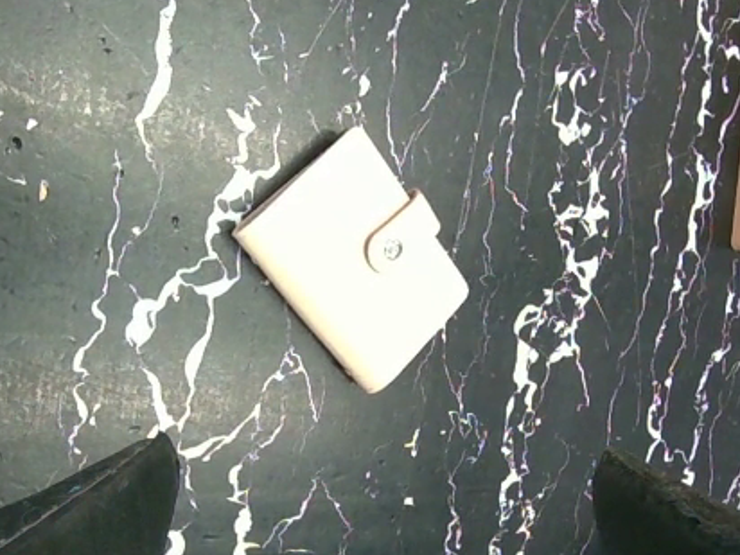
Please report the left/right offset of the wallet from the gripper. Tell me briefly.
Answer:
My estimate is 0.020 m to the left.
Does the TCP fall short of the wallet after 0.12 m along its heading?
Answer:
yes
